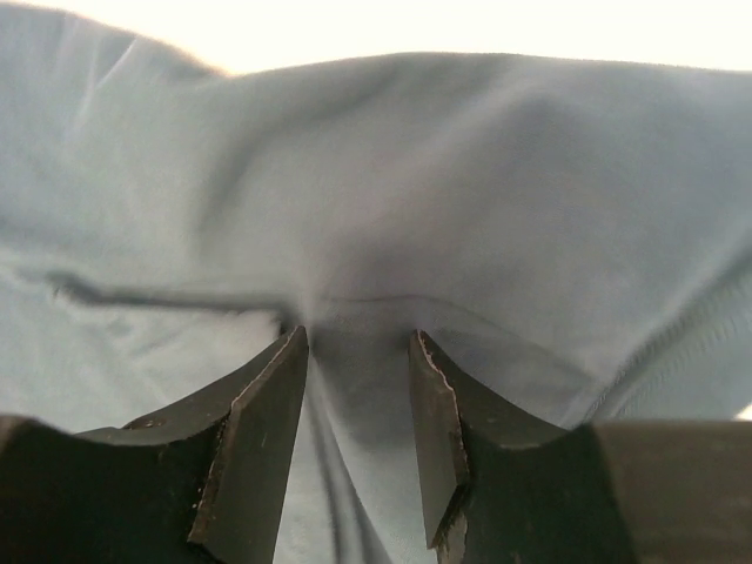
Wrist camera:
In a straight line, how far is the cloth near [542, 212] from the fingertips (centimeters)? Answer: 6.9 centimeters
